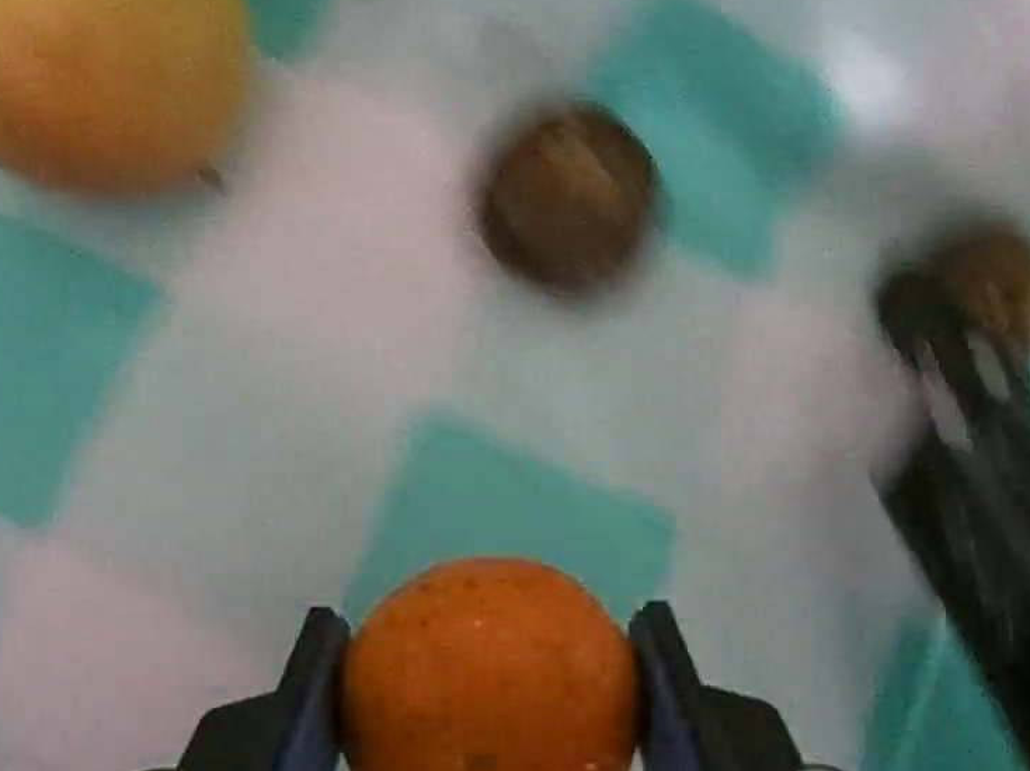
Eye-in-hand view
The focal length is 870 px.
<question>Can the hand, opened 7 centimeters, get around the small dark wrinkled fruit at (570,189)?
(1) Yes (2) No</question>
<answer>(1)</answer>
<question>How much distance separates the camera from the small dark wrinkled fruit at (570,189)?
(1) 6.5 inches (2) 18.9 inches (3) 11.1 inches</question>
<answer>(1)</answer>
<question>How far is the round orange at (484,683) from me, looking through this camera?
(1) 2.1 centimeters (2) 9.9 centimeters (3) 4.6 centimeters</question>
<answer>(2)</answer>
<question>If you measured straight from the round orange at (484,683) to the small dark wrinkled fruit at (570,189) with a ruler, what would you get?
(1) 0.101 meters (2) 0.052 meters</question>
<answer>(1)</answer>
